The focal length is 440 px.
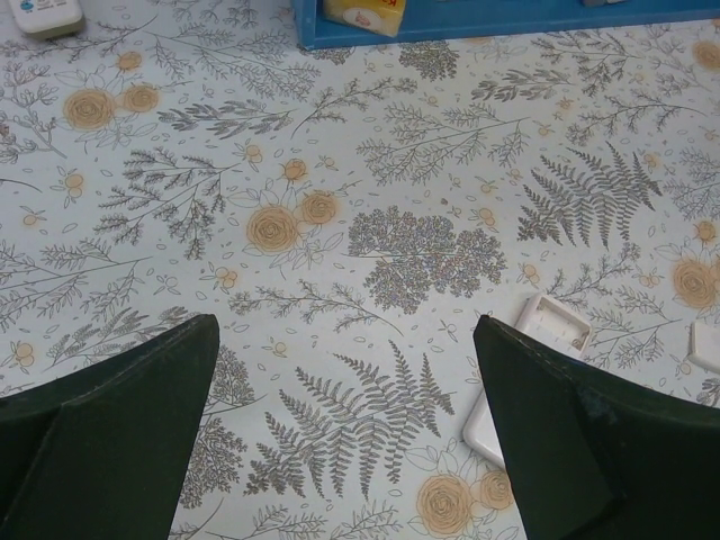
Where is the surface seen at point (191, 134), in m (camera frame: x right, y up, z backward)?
(-0.131, 0.115, -0.362)

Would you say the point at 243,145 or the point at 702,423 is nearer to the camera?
the point at 702,423

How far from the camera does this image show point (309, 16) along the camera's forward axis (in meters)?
0.366

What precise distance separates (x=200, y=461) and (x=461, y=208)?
0.278 meters

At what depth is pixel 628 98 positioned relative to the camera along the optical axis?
0.431 m

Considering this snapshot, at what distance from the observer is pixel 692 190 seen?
16.10 inches

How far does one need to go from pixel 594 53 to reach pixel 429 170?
233mm

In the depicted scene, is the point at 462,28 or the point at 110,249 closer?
the point at 110,249

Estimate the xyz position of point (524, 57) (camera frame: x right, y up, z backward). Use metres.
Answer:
(0.170, 0.212, -0.429)

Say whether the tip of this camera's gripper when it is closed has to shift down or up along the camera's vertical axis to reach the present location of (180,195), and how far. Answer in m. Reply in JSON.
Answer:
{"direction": "up", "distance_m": 0.080}

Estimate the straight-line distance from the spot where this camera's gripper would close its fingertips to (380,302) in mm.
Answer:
194

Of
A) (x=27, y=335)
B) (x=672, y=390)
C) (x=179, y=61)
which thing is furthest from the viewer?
(x=179, y=61)

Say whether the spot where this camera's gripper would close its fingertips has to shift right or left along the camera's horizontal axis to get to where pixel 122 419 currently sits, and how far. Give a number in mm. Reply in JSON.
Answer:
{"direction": "left", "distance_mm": 45}

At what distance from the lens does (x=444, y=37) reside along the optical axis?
16.58 inches

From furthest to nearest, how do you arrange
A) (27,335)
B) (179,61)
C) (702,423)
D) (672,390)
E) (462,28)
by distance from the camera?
(462,28) > (179,61) > (672,390) > (27,335) > (702,423)

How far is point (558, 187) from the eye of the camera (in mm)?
391

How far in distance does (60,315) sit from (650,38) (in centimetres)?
60.8

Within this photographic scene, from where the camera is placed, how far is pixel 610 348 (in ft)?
1.162

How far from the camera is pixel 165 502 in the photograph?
0.110 metres

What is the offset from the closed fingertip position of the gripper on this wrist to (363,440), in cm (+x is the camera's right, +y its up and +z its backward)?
(1.0, -10.0, -16.2)

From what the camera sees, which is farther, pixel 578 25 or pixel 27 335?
pixel 578 25

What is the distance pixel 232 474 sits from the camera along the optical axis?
0.295 m

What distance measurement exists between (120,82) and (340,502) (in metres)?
0.373

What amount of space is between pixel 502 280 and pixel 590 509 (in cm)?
29.3

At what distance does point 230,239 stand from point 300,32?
19.4 cm

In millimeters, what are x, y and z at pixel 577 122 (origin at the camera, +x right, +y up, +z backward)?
(215, 144, -415)

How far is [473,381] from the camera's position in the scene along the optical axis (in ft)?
1.091
